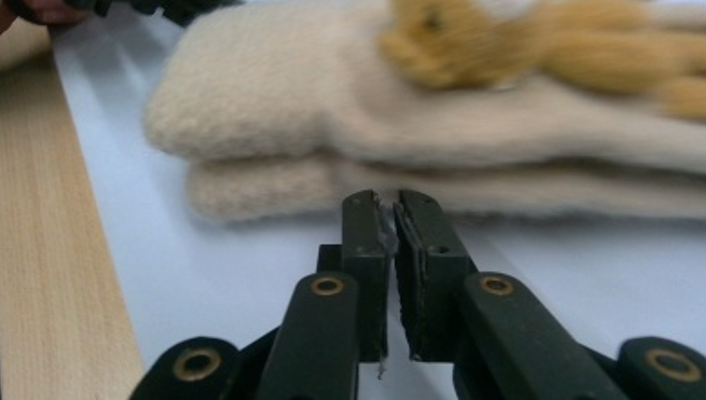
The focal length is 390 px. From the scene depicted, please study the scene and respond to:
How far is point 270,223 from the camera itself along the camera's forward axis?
138 mm

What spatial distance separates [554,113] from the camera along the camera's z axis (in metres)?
0.111

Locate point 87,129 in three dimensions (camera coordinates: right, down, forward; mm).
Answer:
(-122, -33, 180)

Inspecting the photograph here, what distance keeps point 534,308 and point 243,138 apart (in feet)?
0.311

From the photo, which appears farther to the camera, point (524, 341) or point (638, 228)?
point (638, 228)

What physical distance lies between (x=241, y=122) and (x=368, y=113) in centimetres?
3.9

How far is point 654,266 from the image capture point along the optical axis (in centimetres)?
12.5

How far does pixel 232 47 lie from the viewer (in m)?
0.131

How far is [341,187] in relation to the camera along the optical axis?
11.6 cm

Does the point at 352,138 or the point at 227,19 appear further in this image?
the point at 227,19

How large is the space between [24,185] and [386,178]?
0.168 m

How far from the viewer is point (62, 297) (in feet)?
0.472

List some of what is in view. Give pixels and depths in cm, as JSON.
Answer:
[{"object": "gloves", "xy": [440, 136], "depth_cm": 11.4}]

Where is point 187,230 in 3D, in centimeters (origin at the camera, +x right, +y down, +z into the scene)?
(-6.2, 1.2, 14.8)

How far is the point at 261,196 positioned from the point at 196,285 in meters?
0.044

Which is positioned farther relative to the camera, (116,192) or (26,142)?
(26,142)

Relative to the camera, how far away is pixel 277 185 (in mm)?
117

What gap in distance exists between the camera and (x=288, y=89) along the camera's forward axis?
12.0cm
